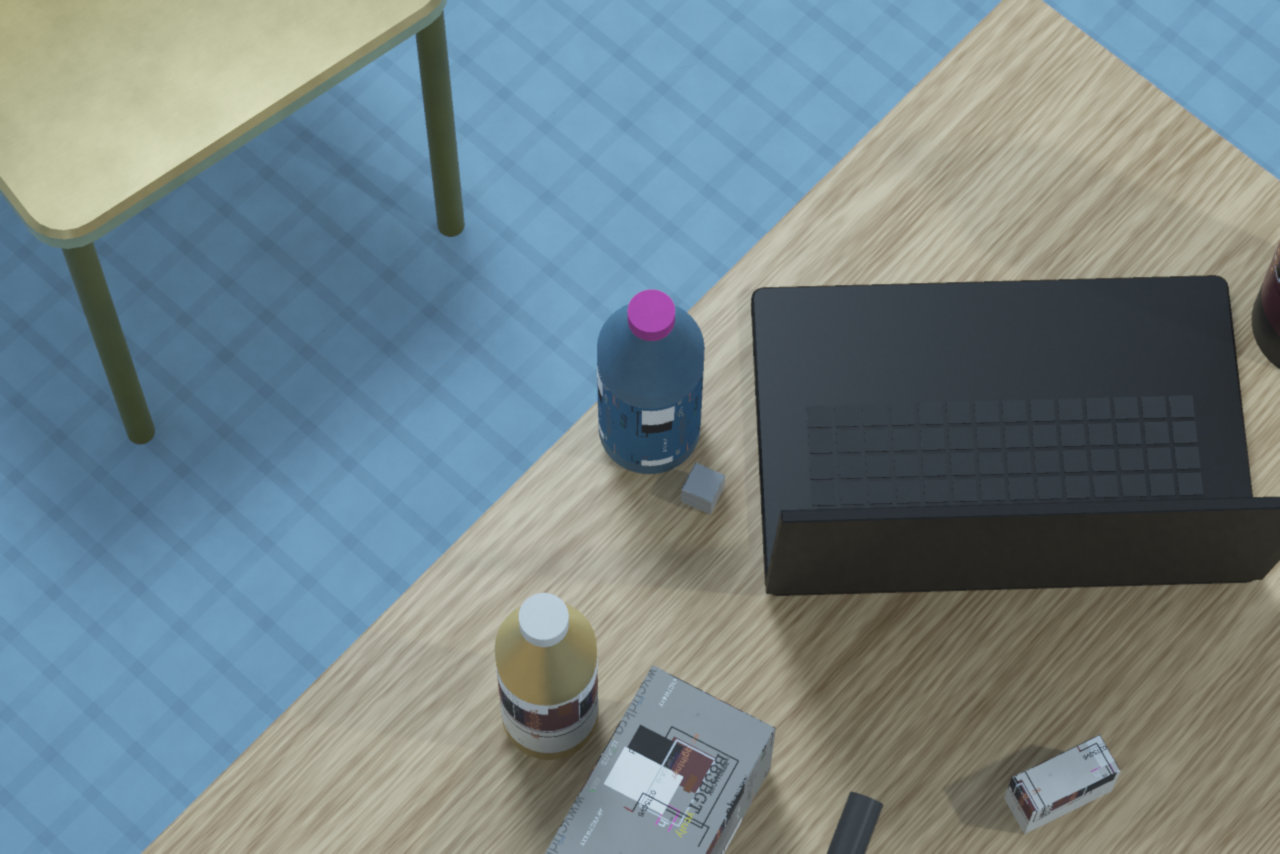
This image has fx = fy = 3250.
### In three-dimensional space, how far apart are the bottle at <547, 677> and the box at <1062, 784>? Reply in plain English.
A straight line from the bottle at <547, 677> to the box at <1062, 784> would be 0.34 m long.

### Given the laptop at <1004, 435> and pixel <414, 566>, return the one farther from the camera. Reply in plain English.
Ranking the laptop at <1004, 435> and pixel <414, 566> by depth, the farther comes out as pixel <414, 566>.

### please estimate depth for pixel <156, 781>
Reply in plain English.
The camera depth at pixel <156, 781> is 3.08 m.

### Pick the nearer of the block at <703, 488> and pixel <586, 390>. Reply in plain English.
Of the two, the block at <703, 488> and pixel <586, 390>, the one nearest the camera is the block at <703, 488>.

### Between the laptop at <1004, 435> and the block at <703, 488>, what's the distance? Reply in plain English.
The laptop at <1004, 435> and the block at <703, 488> sit about 0.21 m from each other.

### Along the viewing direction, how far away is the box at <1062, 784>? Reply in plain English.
The box at <1062, 784> lies at roughly 2.07 m from the camera.

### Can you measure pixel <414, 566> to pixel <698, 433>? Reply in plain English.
Measured in 3D, the distance from pixel <414, 566> to pixel <698, 433> is 1.01 m.

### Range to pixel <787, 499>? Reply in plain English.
Pixel <787, 499> is at a depth of 2.18 m.

